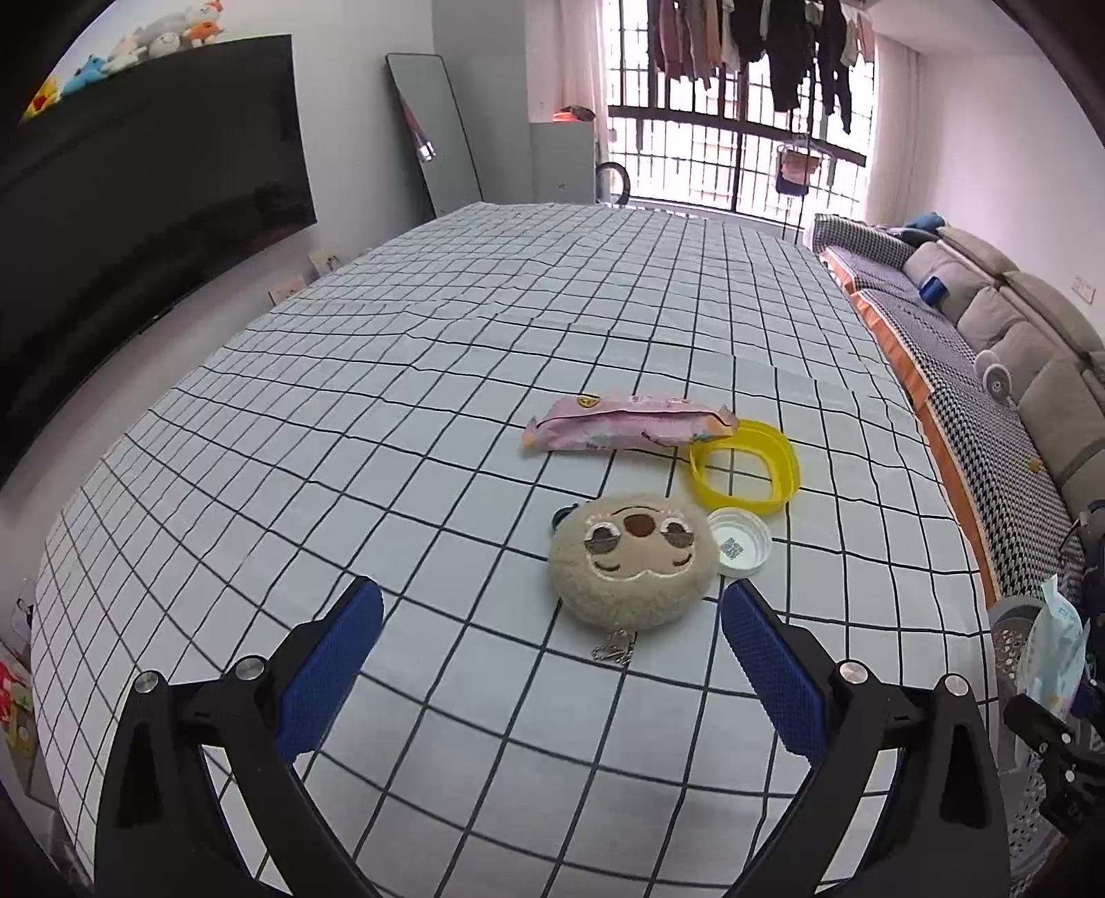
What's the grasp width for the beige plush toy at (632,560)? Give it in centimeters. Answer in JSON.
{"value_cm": 7.6}
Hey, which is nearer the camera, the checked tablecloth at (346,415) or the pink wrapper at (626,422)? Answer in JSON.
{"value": "pink wrapper"}
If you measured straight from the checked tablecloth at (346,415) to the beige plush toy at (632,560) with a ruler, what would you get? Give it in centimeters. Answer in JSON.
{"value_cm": 25.5}
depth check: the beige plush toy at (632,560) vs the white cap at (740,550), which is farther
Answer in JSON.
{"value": "white cap"}
